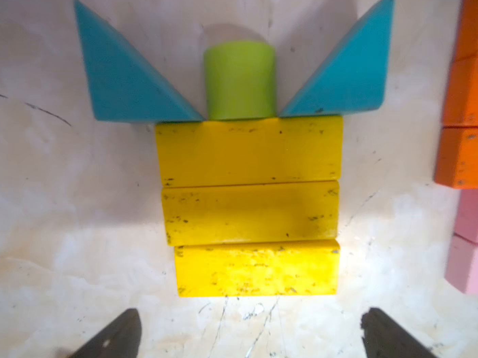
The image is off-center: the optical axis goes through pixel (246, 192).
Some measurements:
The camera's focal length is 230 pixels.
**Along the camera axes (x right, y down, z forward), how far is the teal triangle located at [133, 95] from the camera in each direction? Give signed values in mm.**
(-47, -36, 91)

